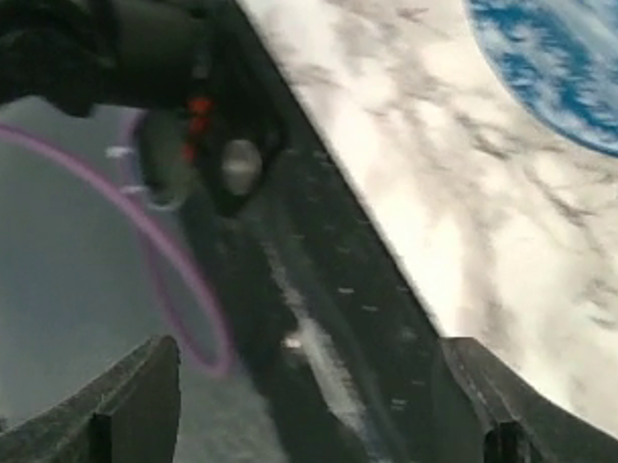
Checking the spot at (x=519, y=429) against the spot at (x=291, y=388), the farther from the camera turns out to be the spot at (x=291, y=388).
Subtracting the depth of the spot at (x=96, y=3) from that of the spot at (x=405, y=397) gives -8 centimeters.
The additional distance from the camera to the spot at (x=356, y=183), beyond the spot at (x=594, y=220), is 10 centimeters.
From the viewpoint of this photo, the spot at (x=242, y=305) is 44 centimeters away.
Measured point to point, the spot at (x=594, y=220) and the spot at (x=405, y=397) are 12 centimeters apart.
